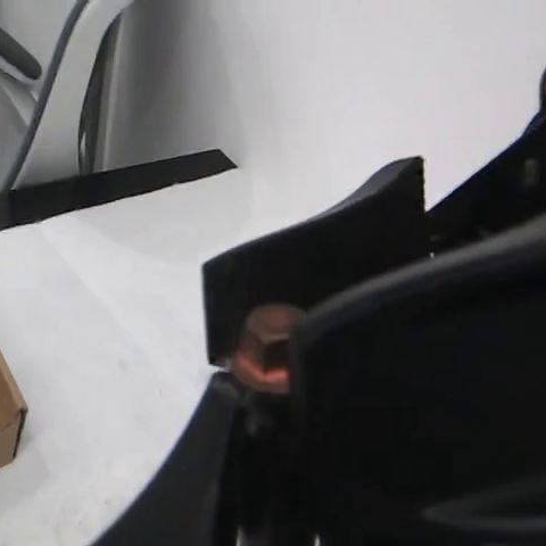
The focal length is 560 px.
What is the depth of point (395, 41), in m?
0.529
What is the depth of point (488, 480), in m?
0.077
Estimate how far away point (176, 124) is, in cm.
74.6
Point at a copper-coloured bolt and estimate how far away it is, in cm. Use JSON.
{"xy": [259, 364], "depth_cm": 9.9}
